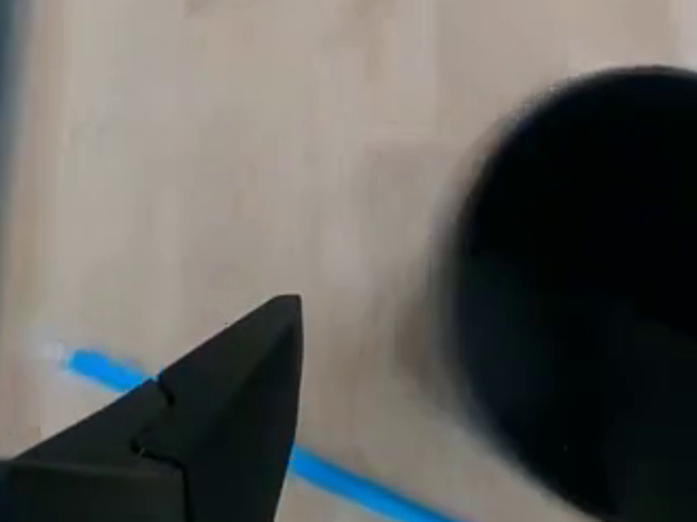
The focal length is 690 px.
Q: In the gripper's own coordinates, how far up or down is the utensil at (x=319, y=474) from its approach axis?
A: Down by 3.9 in.
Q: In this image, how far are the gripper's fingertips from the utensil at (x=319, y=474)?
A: 5.0 in.
